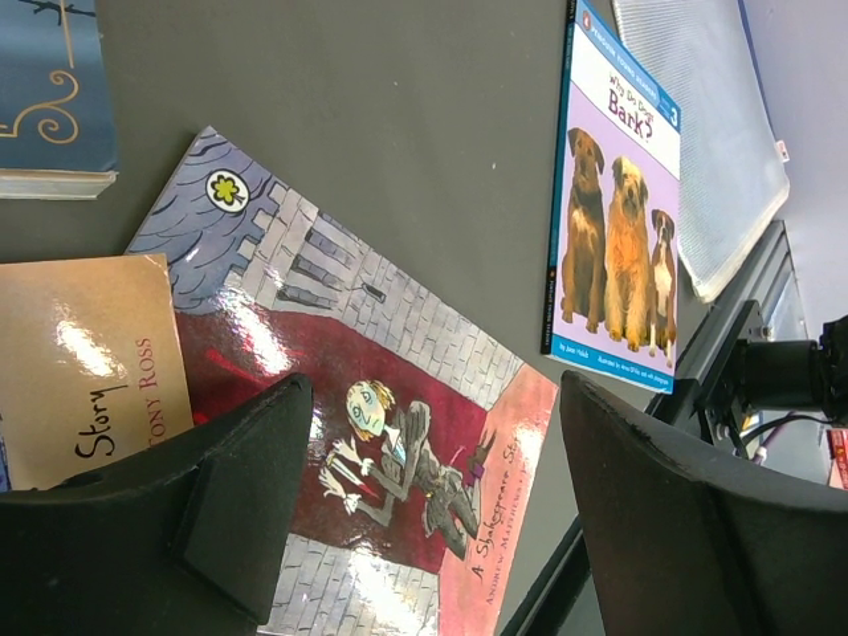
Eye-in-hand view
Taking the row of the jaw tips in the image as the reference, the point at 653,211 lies above it.
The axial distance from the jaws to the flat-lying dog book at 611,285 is 14 cm.
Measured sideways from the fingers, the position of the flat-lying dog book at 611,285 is 11 cm right.
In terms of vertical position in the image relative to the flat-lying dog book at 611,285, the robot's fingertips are further down.
